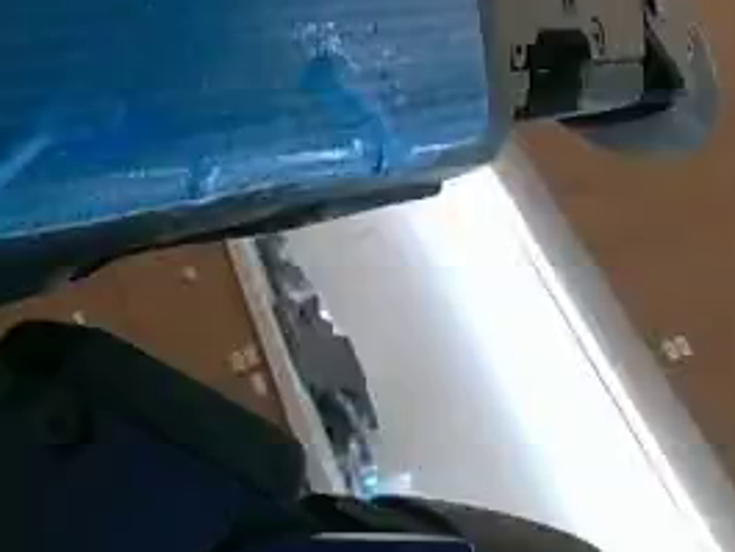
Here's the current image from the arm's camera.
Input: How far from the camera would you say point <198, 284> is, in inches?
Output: 89.3 in
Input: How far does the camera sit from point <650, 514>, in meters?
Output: 1.901 m
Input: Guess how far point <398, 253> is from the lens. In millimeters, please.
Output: 2484 mm
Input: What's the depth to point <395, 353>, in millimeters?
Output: 2311 mm
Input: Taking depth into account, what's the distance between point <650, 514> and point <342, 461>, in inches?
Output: 23.5 in
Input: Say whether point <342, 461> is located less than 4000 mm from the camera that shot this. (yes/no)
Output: Yes
